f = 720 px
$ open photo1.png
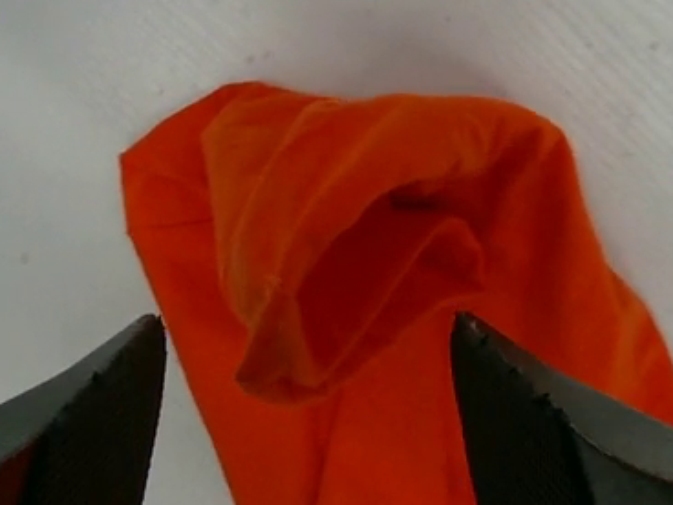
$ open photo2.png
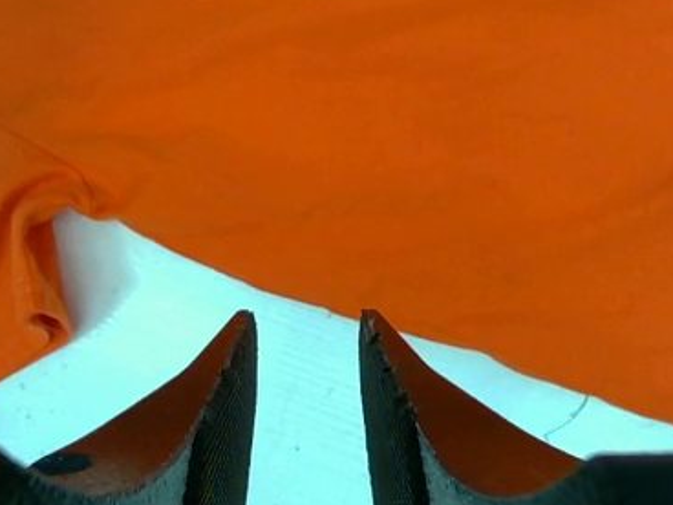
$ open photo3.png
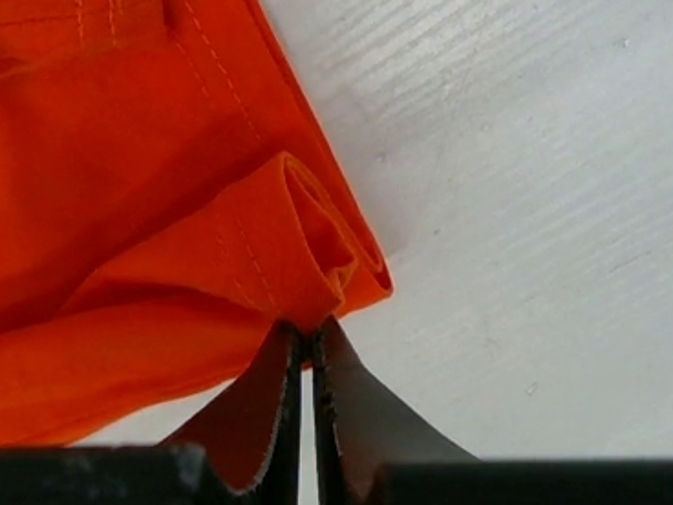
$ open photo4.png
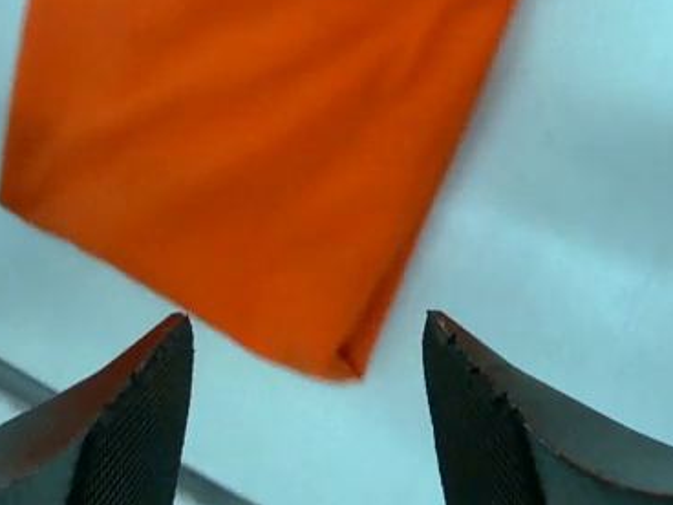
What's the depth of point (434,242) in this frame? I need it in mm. 265
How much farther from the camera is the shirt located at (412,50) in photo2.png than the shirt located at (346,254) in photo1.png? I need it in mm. 92
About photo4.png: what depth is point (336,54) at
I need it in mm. 250
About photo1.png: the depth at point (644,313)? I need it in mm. 268
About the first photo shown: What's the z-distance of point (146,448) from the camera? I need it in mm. 134
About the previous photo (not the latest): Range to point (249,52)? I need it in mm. 156
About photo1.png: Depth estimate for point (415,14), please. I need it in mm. 258
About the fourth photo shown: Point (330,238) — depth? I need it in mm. 267
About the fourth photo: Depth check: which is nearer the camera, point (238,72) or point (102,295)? point (238,72)
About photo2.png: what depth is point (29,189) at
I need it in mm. 352
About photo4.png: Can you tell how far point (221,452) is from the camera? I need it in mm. 339
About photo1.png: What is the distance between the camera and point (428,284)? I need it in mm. 250
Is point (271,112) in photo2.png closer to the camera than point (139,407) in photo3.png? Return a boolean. false
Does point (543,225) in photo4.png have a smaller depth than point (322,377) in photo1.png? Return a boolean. false
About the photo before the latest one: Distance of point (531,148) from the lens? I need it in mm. 180
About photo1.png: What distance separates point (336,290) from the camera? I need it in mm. 217
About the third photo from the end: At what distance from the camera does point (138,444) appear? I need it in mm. 83
